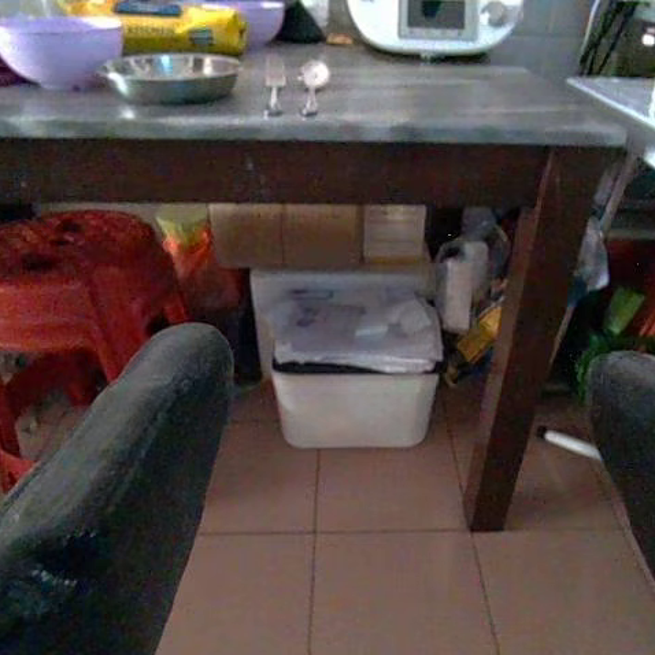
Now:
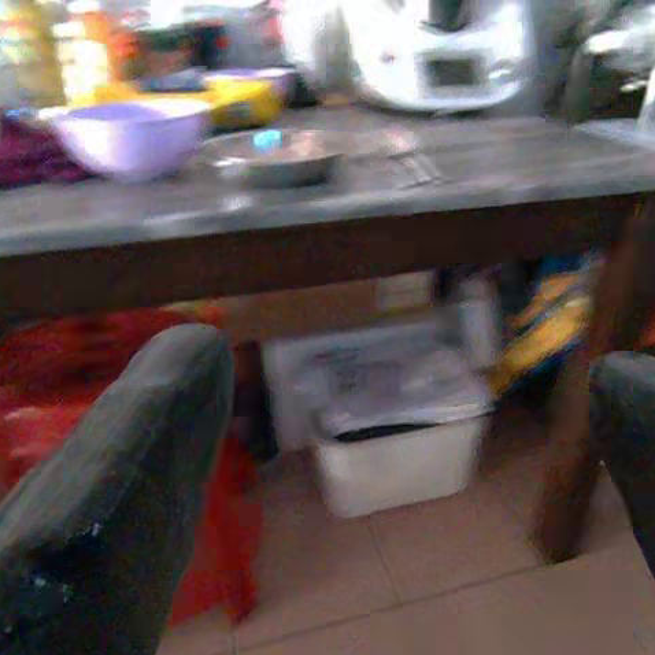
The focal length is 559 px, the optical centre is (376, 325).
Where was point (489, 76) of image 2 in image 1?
[479, 19]
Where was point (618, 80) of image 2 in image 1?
[642, 32]
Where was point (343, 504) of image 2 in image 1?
[293, 434]
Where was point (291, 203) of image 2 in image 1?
[151, 117]
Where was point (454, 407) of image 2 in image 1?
[401, 359]
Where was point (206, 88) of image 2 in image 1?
[181, 14]
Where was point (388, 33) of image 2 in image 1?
out of view
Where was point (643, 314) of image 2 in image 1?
[559, 284]
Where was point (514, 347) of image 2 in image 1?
[488, 312]
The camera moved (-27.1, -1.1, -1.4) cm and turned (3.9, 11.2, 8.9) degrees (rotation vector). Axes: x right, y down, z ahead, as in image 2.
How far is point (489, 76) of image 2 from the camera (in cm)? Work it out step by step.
Same point in image 1: (479, 19)
Lens distortion: small
Corrected for the turn = (479, 19) rotated by (-3.9, -11.2, -8.9) degrees = (324, 66)
Disparity in x = 324 - 489 = -165 px
Pixels from centre = 324 - 376 = -52 px
Depth = (focal length * move right - pixels from centre * move ahead) / disparity = (559 * (-27.1) - (-52) * (-1.4)) / (-165) = (-15148.9 - 72.8) / (-165) = -15221.7 / (-165) = 92.3 cm
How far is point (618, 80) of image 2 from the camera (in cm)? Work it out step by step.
Same point in image 1: (642, 32)
Lens distortion: small
Corrected for the turn = (642, 32) rotated by (-3.9, -11.2, -8.9) degrees = (472, 69)
Disparity in x = 472 - 618 = -146 px
Pixels from centre = 472 - 376 = 96 px
Depth = (focal length * move right - pixels from centre * move ahead) / disparity = (559 * (-27.1) - 96 * (-1.4)) / (-146) = (-15148.9 - (-134.4)) / (-146) = -15014.5 / (-146) = 102.8 cm
